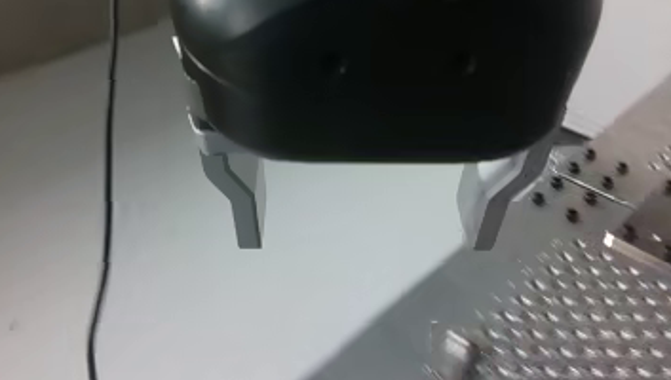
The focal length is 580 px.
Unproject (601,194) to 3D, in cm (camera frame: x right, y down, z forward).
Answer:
(22.3, 0.4, 49.2)

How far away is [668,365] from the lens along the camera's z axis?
36.0cm

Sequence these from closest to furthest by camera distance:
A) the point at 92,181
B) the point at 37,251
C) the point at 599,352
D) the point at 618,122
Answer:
the point at 599,352, the point at 37,251, the point at 92,181, the point at 618,122

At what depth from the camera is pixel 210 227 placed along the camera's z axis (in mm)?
470

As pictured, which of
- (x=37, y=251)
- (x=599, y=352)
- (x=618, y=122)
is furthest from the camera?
(x=618, y=122)

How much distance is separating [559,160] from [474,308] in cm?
22.3

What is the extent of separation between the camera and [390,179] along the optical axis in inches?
20.45

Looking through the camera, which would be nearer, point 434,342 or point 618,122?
point 434,342

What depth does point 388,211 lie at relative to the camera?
48.5 cm

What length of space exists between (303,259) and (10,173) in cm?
29.7

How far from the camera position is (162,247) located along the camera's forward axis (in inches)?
17.72

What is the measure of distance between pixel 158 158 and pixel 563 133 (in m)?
0.417

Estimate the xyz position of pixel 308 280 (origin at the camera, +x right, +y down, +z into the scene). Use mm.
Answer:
(-20, 67, 423)

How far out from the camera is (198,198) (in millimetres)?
497

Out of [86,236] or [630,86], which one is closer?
[86,236]

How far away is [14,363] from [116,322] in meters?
0.066

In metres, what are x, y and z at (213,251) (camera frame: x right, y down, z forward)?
(-0.095, 0.048, 0.447)

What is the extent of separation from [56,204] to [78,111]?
0.516 ft

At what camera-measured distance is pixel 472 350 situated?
18.5 centimetres

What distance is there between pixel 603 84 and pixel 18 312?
651mm

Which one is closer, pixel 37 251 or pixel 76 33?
pixel 37 251

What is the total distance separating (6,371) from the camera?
0.364m

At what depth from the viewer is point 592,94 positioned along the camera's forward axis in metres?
0.673
